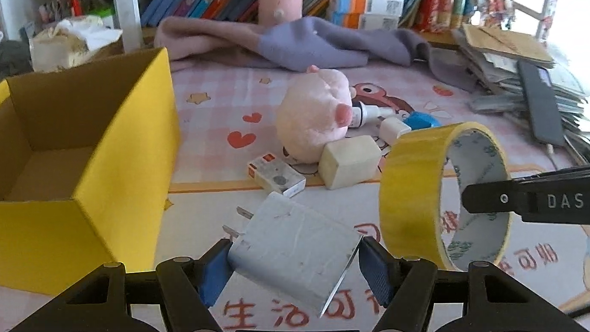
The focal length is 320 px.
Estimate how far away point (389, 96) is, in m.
0.47
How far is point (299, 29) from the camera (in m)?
0.50
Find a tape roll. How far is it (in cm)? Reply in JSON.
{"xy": [414, 197], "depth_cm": 14.2}
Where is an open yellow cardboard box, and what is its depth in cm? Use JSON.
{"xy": [63, 146], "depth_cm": 33.5}
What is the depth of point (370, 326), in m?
0.21
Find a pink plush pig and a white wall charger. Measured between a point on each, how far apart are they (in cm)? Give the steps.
Pink plush pig: pixel (313, 120), depth ≈ 28.9 cm
White wall charger: pixel (294, 250), depth ≈ 13.0 cm
Offset across the image ≈ 7.9 cm
Depth offset = 28.9 − 13.0 = 15.9 cm
Straight-line distance = √(offset across the image² + depth offset²) = √(7.9² + 15.9²) = 17.8 cm
